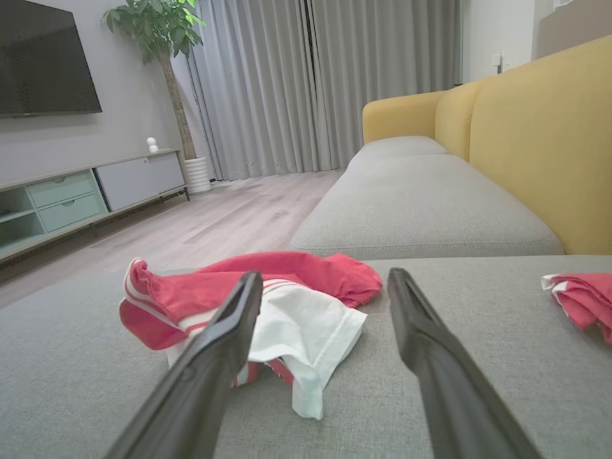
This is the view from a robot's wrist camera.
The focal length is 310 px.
Question: Give me the range from the camera to pixel (349, 51). Measure in meters. Just the number.
Answer: 3.374

Question: Depth to pixel (143, 365), please. Measure in meters. Just the number.
Answer: 0.292

Question: distance camera pixel (63, 296)
Measure in meters. Just the number.
Answer: 0.498

Question: How far does the camera sit from pixel (7, 95) in meters? Just the number.
Answer: 1.958

